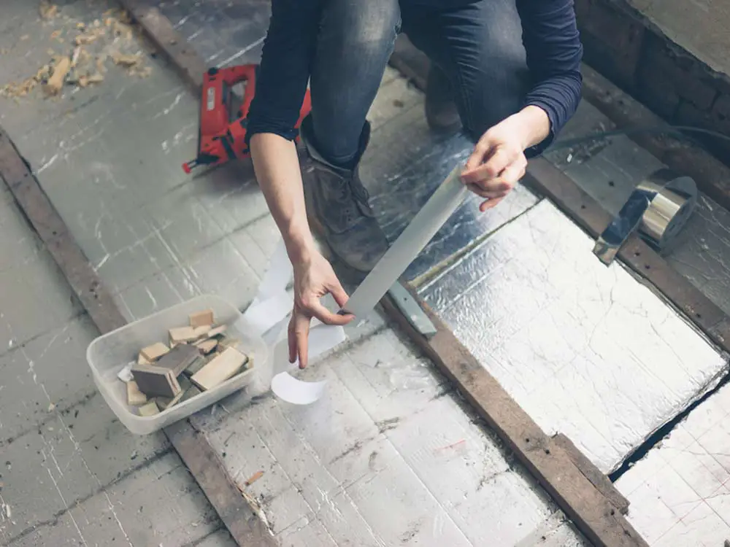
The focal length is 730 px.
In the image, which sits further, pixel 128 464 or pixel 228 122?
pixel 228 122

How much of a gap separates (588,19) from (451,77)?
2.29 ft

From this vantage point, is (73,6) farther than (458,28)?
Yes

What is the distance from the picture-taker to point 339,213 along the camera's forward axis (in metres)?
1.72

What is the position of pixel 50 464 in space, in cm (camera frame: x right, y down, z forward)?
(-68, 41, 157)

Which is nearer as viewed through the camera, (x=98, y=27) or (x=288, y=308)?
(x=288, y=308)

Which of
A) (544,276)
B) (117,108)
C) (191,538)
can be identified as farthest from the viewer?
(117,108)

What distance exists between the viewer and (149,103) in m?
2.14

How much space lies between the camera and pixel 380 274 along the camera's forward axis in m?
1.36

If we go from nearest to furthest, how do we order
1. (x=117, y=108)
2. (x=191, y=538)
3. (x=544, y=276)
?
(x=191, y=538), (x=544, y=276), (x=117, y=108)

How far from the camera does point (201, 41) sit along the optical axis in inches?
89.5

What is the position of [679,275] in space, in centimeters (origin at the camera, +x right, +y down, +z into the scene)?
(75, 0, 174)

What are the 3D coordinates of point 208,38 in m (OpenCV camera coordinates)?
(-0.49, -0.74, 2.28)

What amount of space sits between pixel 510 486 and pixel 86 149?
145 centimetres

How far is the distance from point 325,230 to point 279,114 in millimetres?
466

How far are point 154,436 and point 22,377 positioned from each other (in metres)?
0.36

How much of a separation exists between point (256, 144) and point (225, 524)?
768 millimetres

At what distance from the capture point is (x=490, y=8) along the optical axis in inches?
59.2

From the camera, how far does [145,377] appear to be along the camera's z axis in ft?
5.05

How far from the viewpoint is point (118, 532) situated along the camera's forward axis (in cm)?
150

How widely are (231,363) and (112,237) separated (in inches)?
21.5

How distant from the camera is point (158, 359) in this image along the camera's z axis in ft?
5.35

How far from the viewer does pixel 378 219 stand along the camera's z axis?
1.90 meters
